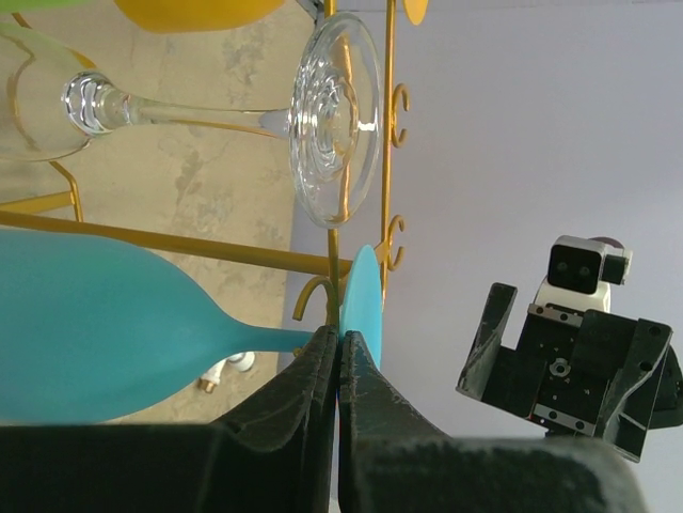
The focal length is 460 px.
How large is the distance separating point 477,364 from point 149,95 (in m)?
0.442

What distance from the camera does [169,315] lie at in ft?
0.554

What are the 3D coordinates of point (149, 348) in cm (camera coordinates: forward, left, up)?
(16.4, 6.7, -3.2)

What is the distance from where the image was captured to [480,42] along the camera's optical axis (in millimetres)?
785

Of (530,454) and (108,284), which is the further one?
(108,284)

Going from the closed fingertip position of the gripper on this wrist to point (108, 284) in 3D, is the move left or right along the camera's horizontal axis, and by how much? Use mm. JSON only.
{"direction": "left", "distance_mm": 84}

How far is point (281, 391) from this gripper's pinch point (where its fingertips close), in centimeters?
5.9

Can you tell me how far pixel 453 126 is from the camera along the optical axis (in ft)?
2.632

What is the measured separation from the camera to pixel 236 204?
68.9 centimetres

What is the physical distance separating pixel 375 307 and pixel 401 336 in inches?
26.30

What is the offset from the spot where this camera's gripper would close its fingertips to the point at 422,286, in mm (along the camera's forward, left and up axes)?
(675, -147, -29)

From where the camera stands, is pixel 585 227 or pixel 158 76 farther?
pixel 585 227

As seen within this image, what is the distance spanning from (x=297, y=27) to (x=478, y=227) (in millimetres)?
459

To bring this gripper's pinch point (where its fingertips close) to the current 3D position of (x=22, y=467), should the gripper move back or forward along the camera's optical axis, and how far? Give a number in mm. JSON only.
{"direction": "back", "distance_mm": 116}

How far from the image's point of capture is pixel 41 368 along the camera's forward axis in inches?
6.18

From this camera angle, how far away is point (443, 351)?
810mm

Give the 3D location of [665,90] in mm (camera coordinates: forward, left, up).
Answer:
(683, -505, 259)

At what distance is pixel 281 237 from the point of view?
2.707 feet

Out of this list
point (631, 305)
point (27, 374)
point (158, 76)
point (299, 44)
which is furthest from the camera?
point (299, 44)

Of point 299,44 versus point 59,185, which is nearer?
point 59,185

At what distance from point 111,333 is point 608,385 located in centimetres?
34.1

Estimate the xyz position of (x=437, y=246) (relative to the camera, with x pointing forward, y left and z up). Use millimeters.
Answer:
(813, -172, 18)

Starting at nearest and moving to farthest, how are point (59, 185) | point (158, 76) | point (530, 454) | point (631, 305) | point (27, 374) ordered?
point (530, 454)
point (27, 374)
point (59, 185)
point (158, 76)
point (631, 305)

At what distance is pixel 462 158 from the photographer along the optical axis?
0.796m

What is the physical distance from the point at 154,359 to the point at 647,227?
766mm

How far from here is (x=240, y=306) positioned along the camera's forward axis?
0.738 metres

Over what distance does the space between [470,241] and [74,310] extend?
0.707 meters
